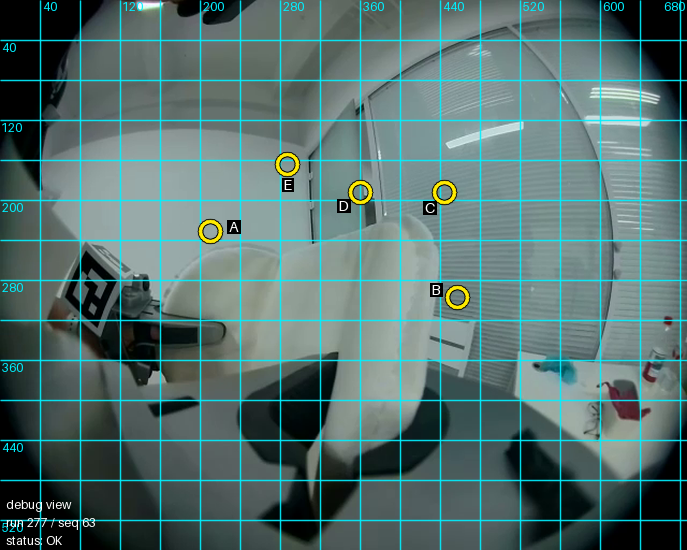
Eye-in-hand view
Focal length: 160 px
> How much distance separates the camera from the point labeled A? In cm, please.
120.7 cm
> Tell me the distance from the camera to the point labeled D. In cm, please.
97.3 cm
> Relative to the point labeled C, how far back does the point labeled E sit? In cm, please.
91.5 cm
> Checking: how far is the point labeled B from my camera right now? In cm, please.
68.2 cm
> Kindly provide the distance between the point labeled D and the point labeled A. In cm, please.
134.2 cm
